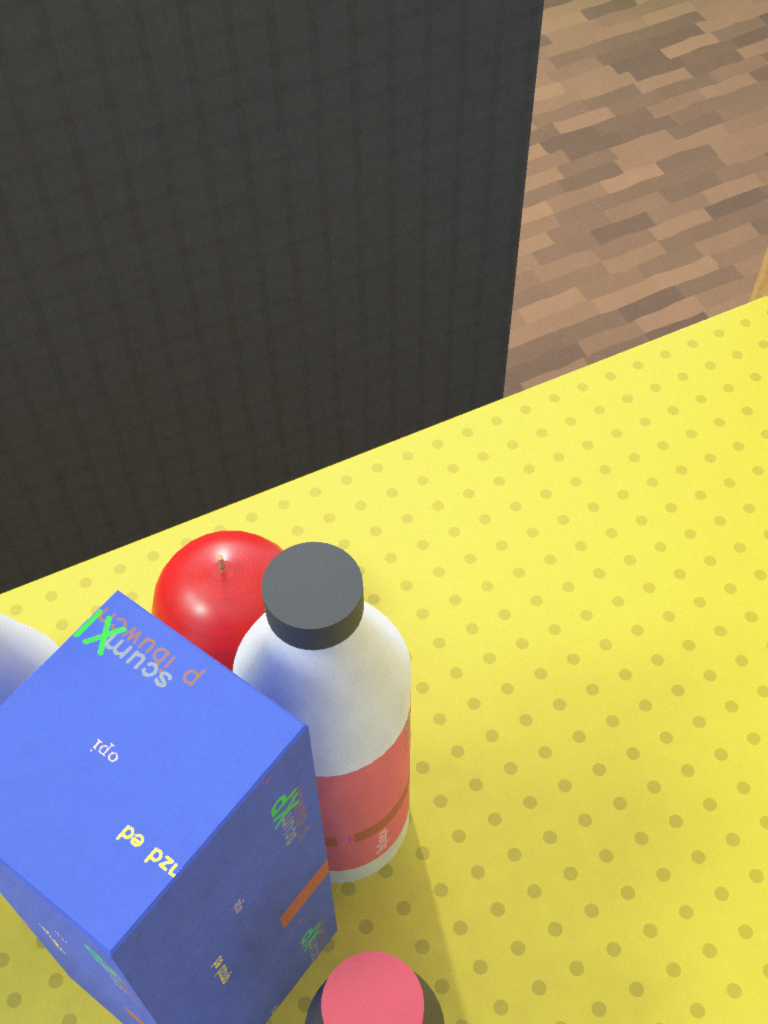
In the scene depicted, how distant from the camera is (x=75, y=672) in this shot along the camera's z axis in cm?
35.4

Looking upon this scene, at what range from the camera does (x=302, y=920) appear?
449 mm

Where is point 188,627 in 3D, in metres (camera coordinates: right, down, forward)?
(-0.079, 0.047, 0.520)

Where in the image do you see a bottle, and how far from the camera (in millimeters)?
(338, 698), 397 millimeters

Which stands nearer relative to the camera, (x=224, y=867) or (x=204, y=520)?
(x=224, y=867)

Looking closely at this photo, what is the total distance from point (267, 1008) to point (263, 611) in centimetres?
15.1

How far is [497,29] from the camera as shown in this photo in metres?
0.836

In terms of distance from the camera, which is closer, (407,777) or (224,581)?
(407,777)

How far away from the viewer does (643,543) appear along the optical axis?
1.976ft

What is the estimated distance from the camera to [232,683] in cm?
35.2

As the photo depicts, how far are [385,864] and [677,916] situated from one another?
117 mm

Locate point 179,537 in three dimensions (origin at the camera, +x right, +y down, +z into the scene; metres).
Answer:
(-0.097, 0.012, 0.607)

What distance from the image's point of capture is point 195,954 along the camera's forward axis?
0.367 meters

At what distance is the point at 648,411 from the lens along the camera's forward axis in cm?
64.6

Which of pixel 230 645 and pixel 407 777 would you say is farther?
pixel 230 645

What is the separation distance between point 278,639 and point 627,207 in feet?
5.638

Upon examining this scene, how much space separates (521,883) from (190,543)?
0.195m

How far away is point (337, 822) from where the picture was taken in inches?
18.03
